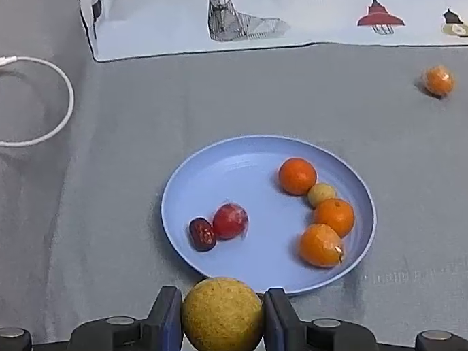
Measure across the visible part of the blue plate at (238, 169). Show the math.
Real size: about 20.1 cm
Opposite edges: (161, 209), (375, 219)
Size in the image = sqrt((375 - 161)^2 + (219 - 209)^2) = 214 px
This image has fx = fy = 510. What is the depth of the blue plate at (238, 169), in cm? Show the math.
Distance = focal length * real size / size in the image = 510 * 20.1 / 214 = 47.9 cm
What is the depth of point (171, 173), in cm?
53.5
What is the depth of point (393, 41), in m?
0.73
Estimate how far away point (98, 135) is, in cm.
58.3
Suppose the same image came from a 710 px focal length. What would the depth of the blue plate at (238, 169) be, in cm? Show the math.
Distance = focal length * real size / size in the image = 710 * 20.1 / 214 = 66.7 cm
